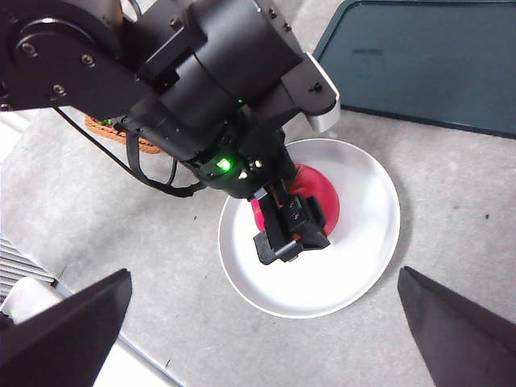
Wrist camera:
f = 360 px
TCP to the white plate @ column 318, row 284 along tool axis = 17.8 centimeters
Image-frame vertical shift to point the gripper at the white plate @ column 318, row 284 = down
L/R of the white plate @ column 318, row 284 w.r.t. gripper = right
